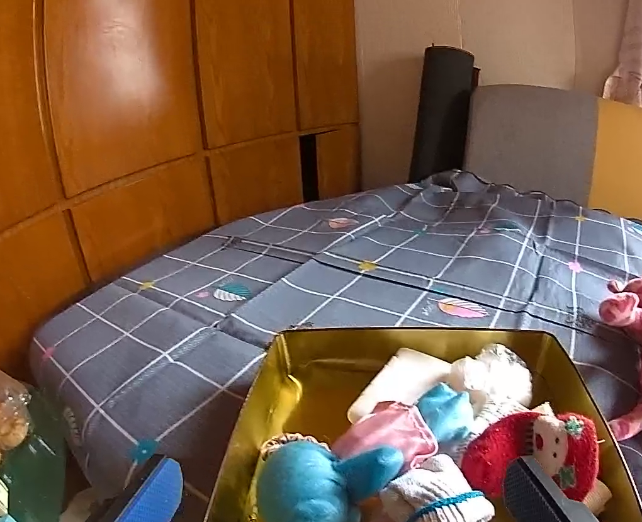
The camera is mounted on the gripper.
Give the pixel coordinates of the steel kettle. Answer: steel kettle not found
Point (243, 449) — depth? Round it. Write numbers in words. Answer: twenty-five centimetres
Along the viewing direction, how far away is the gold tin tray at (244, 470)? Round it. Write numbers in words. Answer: twenty-five centimetres
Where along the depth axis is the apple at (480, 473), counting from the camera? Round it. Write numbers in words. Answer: no apple in this image
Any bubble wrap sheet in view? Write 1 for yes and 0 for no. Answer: 0
